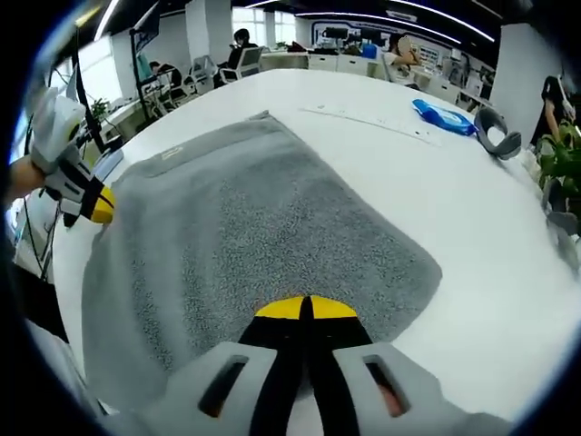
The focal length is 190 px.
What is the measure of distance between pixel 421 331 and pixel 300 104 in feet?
1.399

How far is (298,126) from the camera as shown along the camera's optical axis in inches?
11.55

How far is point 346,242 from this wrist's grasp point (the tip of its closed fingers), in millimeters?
42

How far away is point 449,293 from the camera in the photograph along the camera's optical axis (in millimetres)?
115

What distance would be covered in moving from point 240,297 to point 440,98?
8.849 feet

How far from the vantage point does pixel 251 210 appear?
16.5 centimetres

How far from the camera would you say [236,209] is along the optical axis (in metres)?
0.167

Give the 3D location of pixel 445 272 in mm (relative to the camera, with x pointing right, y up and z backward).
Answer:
(127, -53, -128)

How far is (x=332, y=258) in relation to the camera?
0.134m

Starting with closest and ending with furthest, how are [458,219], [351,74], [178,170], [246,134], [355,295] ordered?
[355,295] < [458,219] < [178,170] < [246,134] < [351,74]

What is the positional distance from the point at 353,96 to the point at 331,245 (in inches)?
17.69

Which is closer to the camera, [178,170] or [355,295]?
[355,295]

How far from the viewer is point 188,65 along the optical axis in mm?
2404

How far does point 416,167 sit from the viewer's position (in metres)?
0.223

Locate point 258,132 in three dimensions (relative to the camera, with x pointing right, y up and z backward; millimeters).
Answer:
(-65, 124, -274)

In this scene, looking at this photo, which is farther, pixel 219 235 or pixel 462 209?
pixel 462 209

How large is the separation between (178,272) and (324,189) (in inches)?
5.83

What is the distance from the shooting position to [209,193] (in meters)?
0.184

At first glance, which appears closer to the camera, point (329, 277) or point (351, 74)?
point (329, 277)

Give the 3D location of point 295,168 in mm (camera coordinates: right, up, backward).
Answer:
(-6, 47, -202)

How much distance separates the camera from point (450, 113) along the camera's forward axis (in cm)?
35.9

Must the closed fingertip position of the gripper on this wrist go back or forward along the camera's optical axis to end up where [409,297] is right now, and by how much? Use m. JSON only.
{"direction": "back", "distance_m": 0.019}

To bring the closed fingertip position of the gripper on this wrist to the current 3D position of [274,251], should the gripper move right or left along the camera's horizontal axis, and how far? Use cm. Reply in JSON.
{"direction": "left", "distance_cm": 3.1}

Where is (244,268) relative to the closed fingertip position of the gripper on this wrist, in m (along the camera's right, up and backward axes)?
(-0.052, 0.015, -0.003)

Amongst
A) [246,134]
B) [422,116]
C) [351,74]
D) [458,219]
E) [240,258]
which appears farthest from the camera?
[351,74]

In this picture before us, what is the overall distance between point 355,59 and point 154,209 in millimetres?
2636
